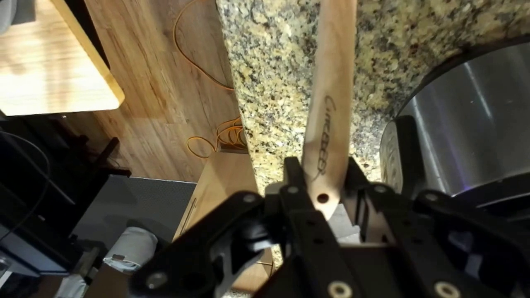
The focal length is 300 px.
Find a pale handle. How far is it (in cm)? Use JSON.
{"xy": [331, 94], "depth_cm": 14.4}
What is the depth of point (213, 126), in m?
1.767
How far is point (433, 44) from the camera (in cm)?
32.0
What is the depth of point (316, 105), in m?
0.147
